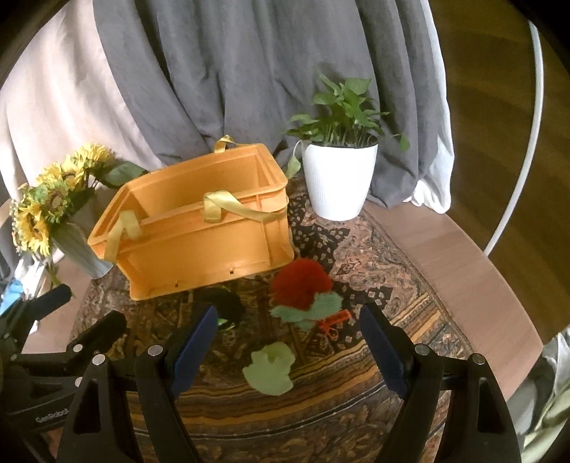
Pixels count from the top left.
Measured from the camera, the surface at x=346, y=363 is nine inches away.
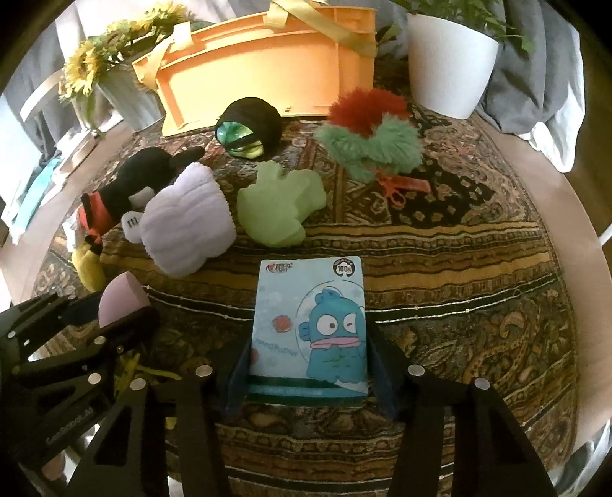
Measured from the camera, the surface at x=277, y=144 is eight inches away.
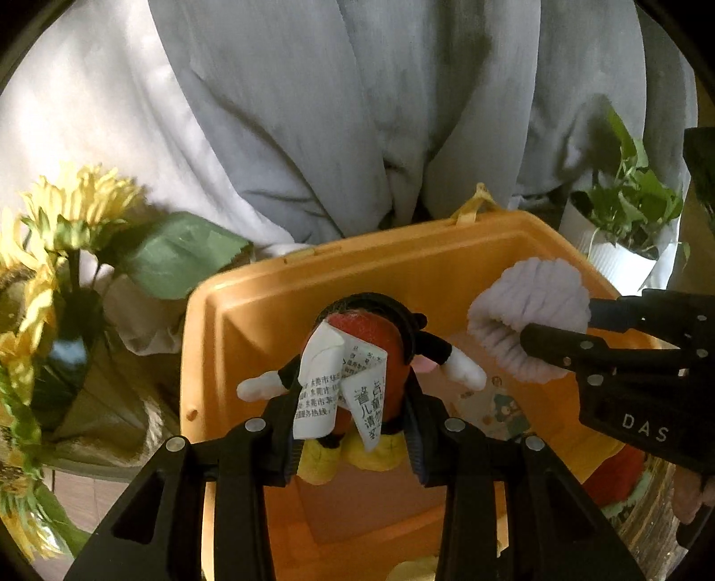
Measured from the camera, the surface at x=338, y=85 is six inches away.
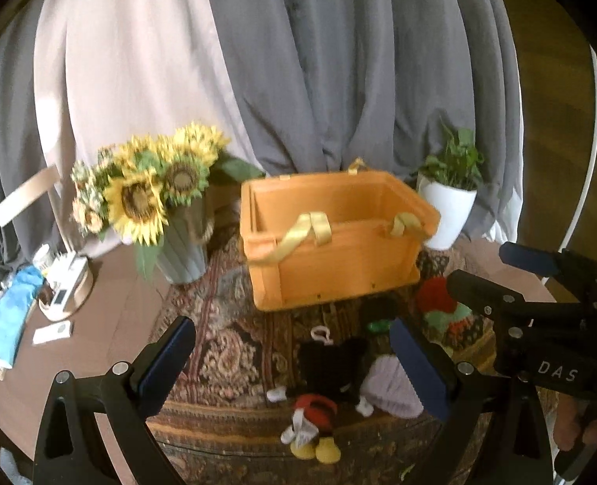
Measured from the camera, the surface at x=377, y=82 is fourteen inches away.
